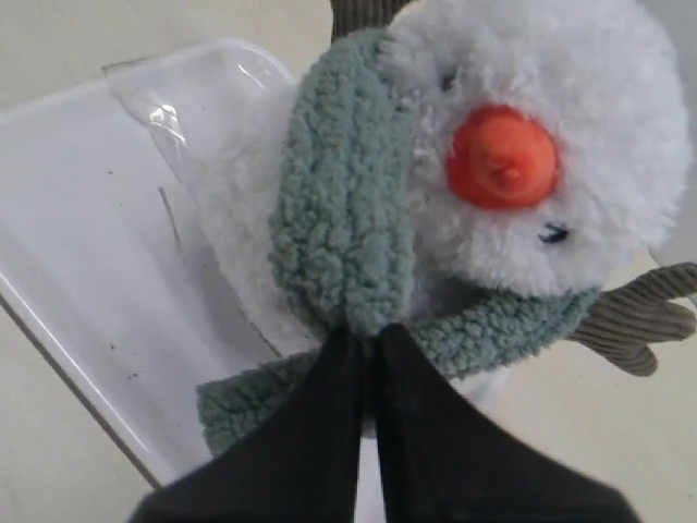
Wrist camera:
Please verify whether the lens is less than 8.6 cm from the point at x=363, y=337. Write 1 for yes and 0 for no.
0
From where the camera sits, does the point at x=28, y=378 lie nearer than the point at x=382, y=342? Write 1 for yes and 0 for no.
0
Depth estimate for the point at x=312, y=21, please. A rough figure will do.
39 cm.
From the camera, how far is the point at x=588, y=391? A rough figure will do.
36 cm.
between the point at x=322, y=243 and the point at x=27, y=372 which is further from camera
The point at x=27, y=372.
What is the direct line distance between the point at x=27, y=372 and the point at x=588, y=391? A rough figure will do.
33 cm.
